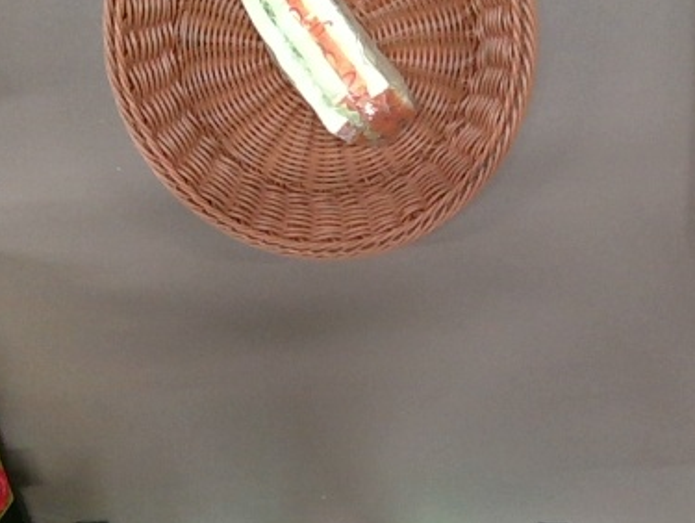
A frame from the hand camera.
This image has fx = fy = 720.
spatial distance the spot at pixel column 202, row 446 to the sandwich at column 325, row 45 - 15.8 inches
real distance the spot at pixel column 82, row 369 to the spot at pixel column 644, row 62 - 21.2 inches
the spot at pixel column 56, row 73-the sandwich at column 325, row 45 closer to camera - The sandwich at column 325, row 45
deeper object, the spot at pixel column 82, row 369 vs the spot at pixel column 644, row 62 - The spot at pixel column 82, row 369
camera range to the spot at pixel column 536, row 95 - 21.7 inches
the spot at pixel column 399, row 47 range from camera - 20.8 inches
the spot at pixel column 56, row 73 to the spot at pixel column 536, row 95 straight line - 14.4 inches
